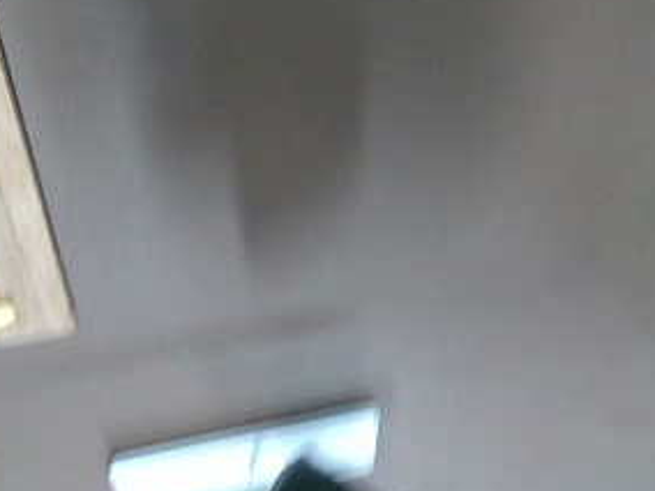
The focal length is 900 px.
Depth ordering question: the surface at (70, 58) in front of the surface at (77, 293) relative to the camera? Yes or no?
yes
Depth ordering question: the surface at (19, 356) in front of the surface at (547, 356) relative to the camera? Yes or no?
yes
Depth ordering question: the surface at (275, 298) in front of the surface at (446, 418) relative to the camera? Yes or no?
yes
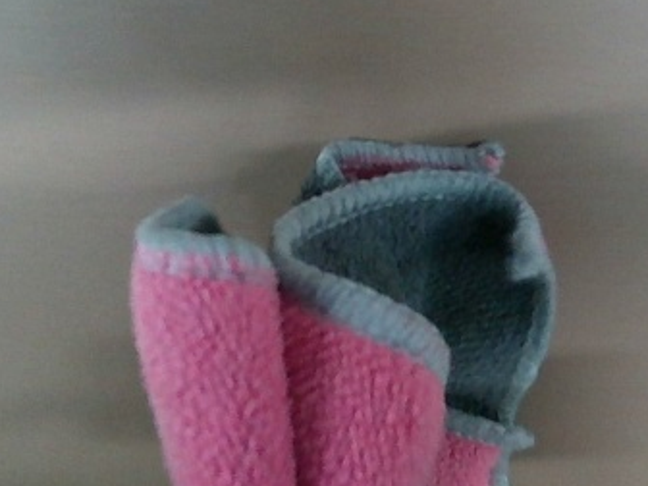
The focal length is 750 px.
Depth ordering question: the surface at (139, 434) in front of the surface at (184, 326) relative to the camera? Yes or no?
no
